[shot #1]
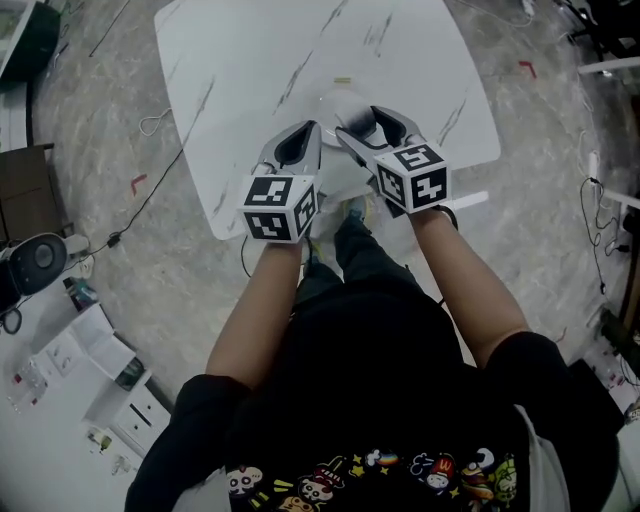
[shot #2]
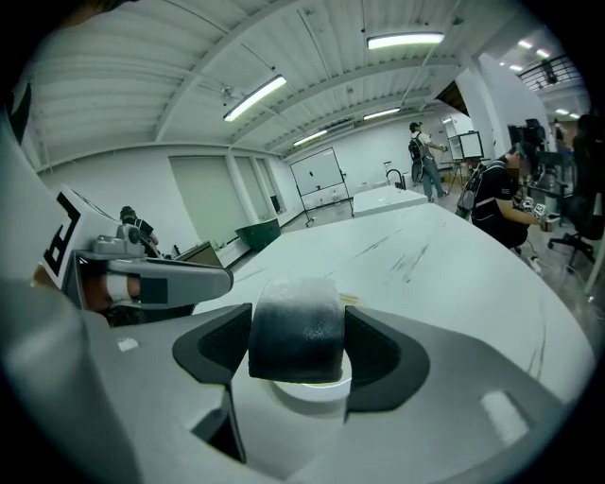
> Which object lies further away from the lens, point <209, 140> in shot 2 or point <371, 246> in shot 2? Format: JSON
{"answer": "point <209, 140> in shot 2"}
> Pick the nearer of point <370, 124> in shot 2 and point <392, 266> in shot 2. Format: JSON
{"answer": "point <392, 266> in shot 2"}
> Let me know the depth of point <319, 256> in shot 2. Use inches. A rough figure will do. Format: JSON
{"answer_in": 15}
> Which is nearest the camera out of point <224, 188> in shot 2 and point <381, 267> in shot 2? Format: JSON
{"answer": "point <381, 267> in shot 2"}
